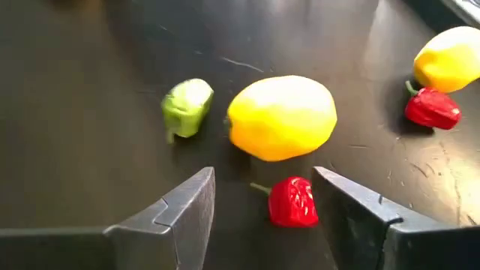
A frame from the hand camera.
1. what correction lines the end effector up with the lemon at pixel column 281, row 116? horizontal and vertical
I need it in inches.
right by 0.3 in, up by 0.8 in
2. how far forward must the claw go to be level with the lemon at pixel column 281, row 116
I need it in inches.
1.0 in
